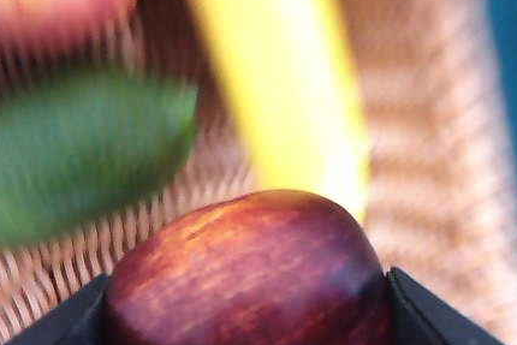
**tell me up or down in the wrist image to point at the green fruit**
Shift up.

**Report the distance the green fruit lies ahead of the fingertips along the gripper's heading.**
I'd say 4.7 cm.

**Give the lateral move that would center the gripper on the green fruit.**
It's 5.5 cm to the left.

